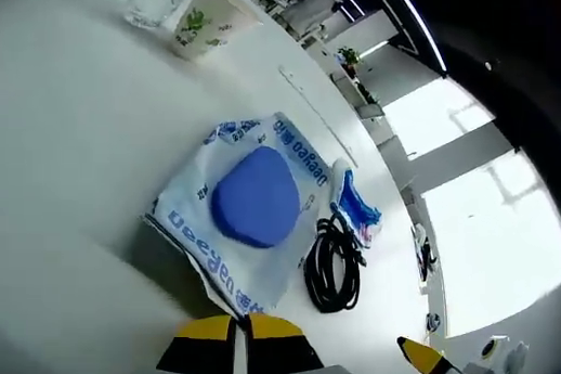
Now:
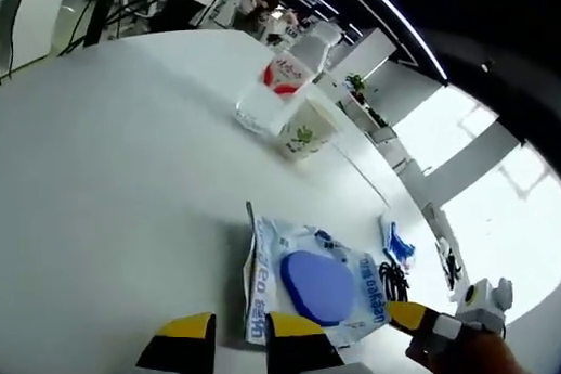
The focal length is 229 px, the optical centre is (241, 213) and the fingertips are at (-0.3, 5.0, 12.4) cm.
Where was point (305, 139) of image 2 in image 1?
[196, 25]
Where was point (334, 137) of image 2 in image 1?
[239, 20]
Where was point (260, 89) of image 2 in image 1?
out of view
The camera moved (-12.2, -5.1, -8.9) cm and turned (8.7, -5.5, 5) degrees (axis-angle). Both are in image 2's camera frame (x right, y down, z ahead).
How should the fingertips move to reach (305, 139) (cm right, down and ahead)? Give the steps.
In image 1: (196, 25)
Lens distortion: too large to triangulate
Estimated depth ≈ 27.6 cm
Right of the camera ≈ 8.3 cm
Down from the camera ≈ -9.6 cm
Offset = (right, down, depth) − fingertips = (8.3, -9.6, 27.6) − (-0.3, 5.0, 12.4) = (8.6, -14.6, 15.2) cm
Between the fingers? no
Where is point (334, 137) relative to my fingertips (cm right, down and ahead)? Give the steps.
In image 1: (239, 20)
Lens distortion: too large to triangulate
Estimated depth ≈ 27.0 cm
Right of the camera ≈ 12.1 cm
Down from the camera ≈ -10.0 cm
Offset = (right, down, depth) − fingertips = (12.1, -10.0, 27.0) − (-0.3, 5.0, 12.4) = (12.4, -15.0, 14.6) cm
Between the fingers? no
